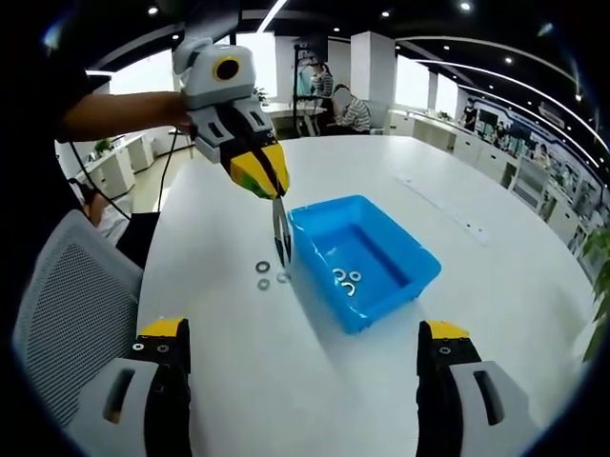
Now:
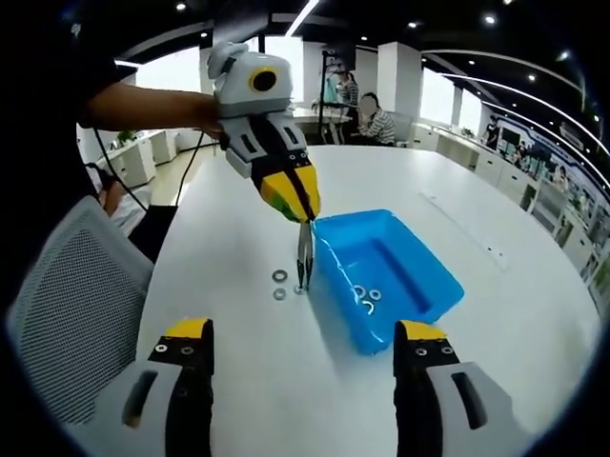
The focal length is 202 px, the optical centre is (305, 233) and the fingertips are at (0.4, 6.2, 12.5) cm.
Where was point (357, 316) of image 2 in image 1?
[340, 298]
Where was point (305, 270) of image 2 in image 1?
[284, 247]
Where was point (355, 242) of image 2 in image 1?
[332, 229]
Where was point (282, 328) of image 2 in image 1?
[269, 317]
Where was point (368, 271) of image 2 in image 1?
[347, 255]
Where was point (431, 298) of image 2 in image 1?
[410, 275]
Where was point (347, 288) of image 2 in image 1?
[327, 271]
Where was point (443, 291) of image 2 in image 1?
[421, 268]
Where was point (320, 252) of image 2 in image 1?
[298, 240]
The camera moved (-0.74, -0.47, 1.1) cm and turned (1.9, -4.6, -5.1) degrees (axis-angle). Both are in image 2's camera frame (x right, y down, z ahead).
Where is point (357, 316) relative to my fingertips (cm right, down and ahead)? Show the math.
Match in image 1: (340, 298)
Lens distortion: small
With the camera's turn undone = (340, 298) rotated by (-1.9, 4.6, 5.1) degrees = (351, 310)
Parallax in x = 351 - 357 = -6 px, too small to triangulate
Estimated depth: about 16.2 cm
Right of the camera: about 4.6 cm
Down from the camera: about 7.3 cm
Offset = (right, down, depth) - fingertips = (4.6, 7.3, 16.2) - (0.4, 6.2, 12.5) = (4.2, 1.1, 3.7) cm
Between the fingers? no
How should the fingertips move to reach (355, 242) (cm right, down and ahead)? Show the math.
Match in image 1: (332, 229)
Lens distortion: small
With the camera's turn undone = (332, 229) rotated by (-1.9, 4.6, 5.1) degrees = (349, 239)
Parallax in x = 349 - 355 = -6 px, too small to triangulate
Estimated depth: about 28.7 cm
Right of the camera = (x - centre x) * depth / focal length = (355 - 305) * 28.7 / 202 = 7.1 cm
Down from the camera = (y - centre y) * depth / focal length = (242 - 233) * 28.7 / 202 = 1.3 cm
Offset = (right, down, depth) - fingertips = (7.1, 1.3, 28.7) - (0.4, 6.2, 12.5) = (6.7, -4.9, 16.2) cm
Between the fingers? no
